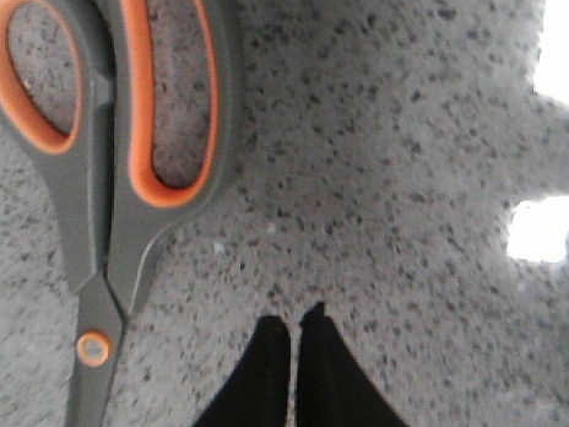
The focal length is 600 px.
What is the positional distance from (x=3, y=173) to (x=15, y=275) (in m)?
0.034

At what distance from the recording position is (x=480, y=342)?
0.169m

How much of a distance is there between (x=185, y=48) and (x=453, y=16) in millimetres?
70

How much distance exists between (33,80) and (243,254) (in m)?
0.079

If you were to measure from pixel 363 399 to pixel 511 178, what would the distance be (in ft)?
0.292

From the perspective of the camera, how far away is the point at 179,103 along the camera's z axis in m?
0.169

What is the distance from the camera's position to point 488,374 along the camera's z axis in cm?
17.2

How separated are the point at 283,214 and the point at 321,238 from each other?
0.013 m

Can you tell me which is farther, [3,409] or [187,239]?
[3,409]

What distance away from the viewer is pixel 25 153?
18.6 cm

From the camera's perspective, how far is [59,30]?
17.0 cm

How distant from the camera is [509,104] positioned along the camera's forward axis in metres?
0.147

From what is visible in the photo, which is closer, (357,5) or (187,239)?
(357,5)

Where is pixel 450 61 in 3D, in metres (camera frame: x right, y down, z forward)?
(0.041, -0.037, 0.146)

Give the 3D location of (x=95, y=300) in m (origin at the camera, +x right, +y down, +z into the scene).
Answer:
(-0.057, 0.026, 0.186)

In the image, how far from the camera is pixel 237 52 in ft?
0.500

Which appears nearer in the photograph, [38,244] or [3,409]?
[38,244]

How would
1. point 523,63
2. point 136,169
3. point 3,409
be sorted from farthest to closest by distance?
point 3,409, point 136,169, point 523,63

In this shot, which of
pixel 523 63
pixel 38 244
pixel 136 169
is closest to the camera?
pixel 523 63

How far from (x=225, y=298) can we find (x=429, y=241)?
0.064 meters

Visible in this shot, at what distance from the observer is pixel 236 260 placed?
18.0cm

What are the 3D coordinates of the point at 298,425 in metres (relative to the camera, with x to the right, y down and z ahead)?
(0.003, 0.038, 0.110)

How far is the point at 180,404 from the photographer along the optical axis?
202 mm
